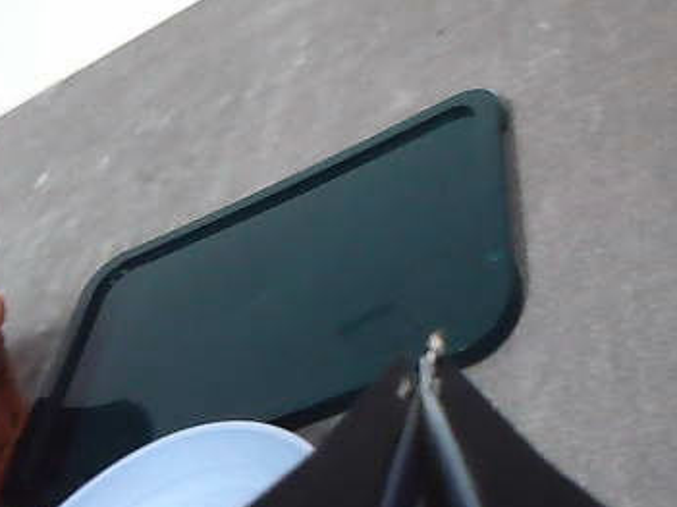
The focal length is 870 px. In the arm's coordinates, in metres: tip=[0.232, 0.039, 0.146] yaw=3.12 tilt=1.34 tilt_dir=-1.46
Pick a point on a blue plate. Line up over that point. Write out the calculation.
Blue plate: at (176, 490)
Going straight down, the gripper lands: below the image
Error right in the image ≈ -0.166 m
Error up in the image ≈ 0.116 m
Image right, in the arm's axes = (cos(yaw), sin(yaw)) = (cos(3.12), sin(3.12)) = (-1.000, 0.022)
Image up, in the arm's axes = (-sin(yaw), cos(yaw)) = (-0.022, -1.000)
Move = error right * image right + error up * image up = -0.166 * (-1.000, 0.022) + 0.116 * (-0.022, -1.000) = (0.163, -0.120) m
Target = tip + move = (0.232, 0.039) + (0.163, -0.120) = (0.395, -0.081) m
Length of the move = sqrt(0.163^2 + (-0.120)^2) = 0.202 m
Lined up before the move (within 0.02 m)? 0.202 >= 0.02, so no
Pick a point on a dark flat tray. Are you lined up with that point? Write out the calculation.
Dark flat tray: at (299, 280)
Going straight down, the gripper lands: below the image
Error right in the image ≈ -0.126 m
Error up in the image ≈ 0.214 m
Image right, in the arm's axes = (cos(yaw), sin(yaw)) = (cos(3.12), sin(3.12)) = (-1.000, 0.022)
Image up, in the arm's axes = (-sin(yaw), cos(yaw)) = (-0.022, -1.000)
Move = error right * image right + error up * image up = -0.126 * (-1.000, 0.022) + 0.214 * (-0.022, -1.000) = (0.121, -0.217) m
Target = tip + move = (0.232, 0.039) + (0.121, -0.217) = (0.353, -0.178) m
Length of the move = sqrt(0.121^2 + (-0.217)^2) = 0.248 m
Lined up (within 0.02 m)? 0.248 >= 0.02, so no
